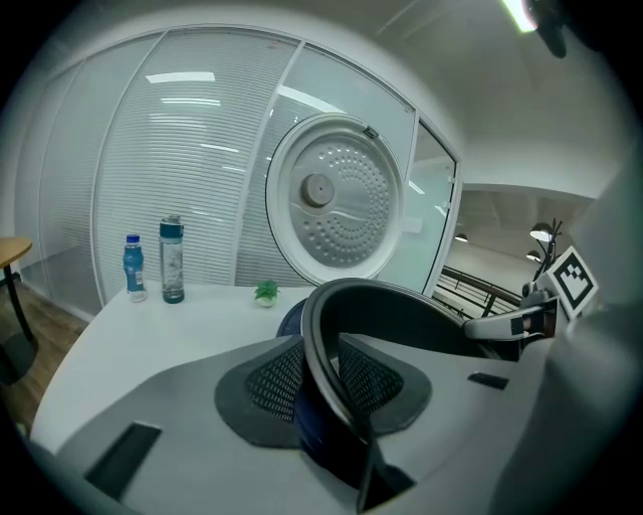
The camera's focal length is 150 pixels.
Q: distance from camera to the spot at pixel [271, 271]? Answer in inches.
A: Looks like 35.8 inches.
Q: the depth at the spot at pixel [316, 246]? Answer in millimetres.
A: 211 millimetres.
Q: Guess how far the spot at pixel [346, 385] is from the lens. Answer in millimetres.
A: The depth is 88 millimetres.
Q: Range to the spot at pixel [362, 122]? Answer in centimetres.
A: The spot at pixel [362, 122] sits about 17.9 centimetres away.
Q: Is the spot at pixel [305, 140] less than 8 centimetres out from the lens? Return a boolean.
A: False
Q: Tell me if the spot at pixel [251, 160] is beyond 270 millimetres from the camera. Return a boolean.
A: True
